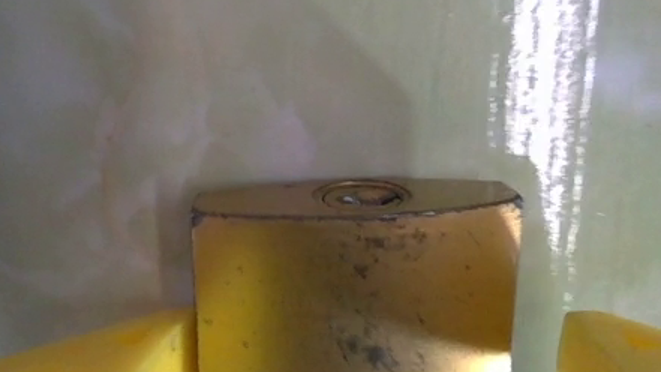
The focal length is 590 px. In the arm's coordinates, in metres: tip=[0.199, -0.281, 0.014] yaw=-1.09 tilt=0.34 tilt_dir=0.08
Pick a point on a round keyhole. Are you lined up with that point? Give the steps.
Round keyhole: at (361, 195)
Going straight down, the gripper lands at: (382, 302)
Gap right in the image ≈ -0.003 m
Gap up in the image ≈ 0.020 m
Image right, in the arm's axes = (cos(yaw), sin(yaw)) = (cos(-1.09), sin(-1.09)) = (0.462, -0.887)
Image up, in the arm's axes = (-sin(yaw), cos(yaw)) = (0.887, 0.462)
Move = gap right · image right + gap up · image up = -0.003 · (0.462, -0.887) + 0.020 · (0.887, 0.462) = (0.016, 0.012) m
Goal = tip + move = (0.199, -0.281) + (0.016, 0.012) = (0.215, -0.269) m
Length of the move = √(0.016² + 0.012²) = 0.02000 m
Lined up (within 0.02 m)? 0.02000 ≥ 0.02, so no
